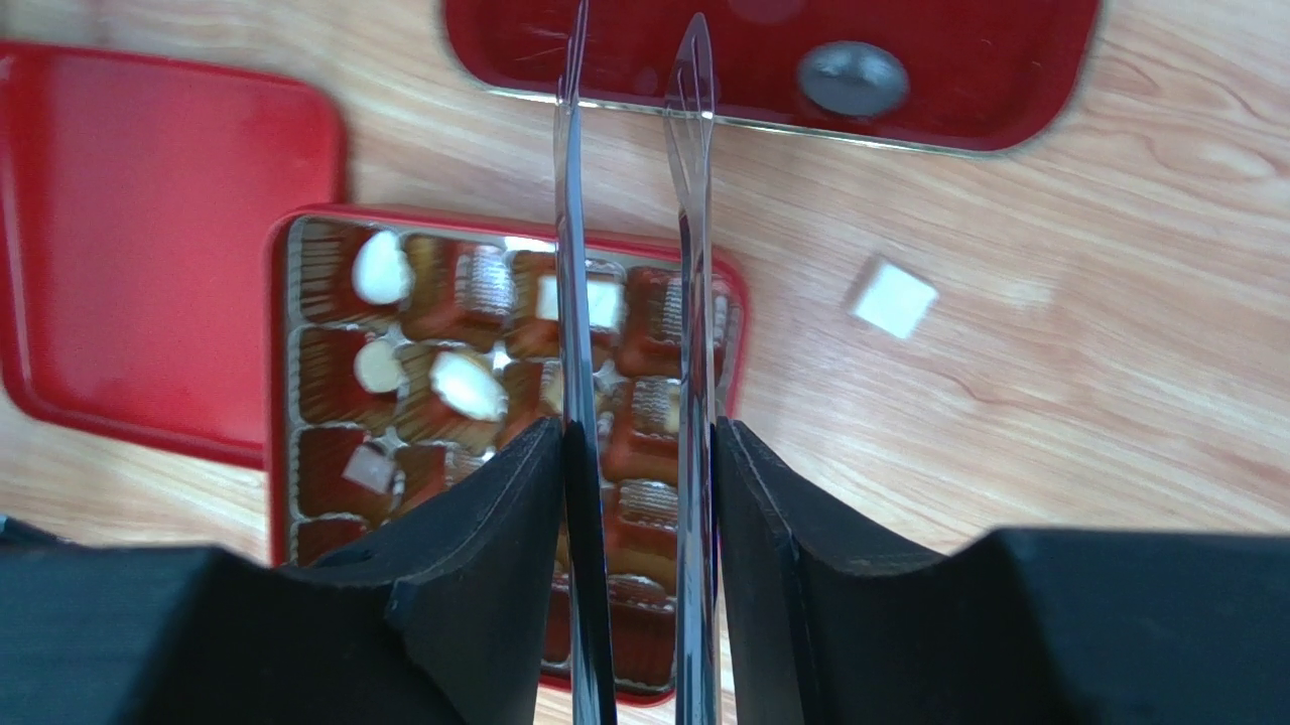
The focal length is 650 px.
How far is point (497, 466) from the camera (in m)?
0.112
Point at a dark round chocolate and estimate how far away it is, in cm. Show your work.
Pixel: (853, 76)
Edges: (798, 80), (907, 80)
Size in pixels = 907 - 798 = 109 px
Real size: about 3.8 cm
Depth = focal length * real size / size in pixels = 650 * 3.8 / 109 = 22.7 cm
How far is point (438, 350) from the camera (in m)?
0.269
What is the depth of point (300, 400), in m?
0.268
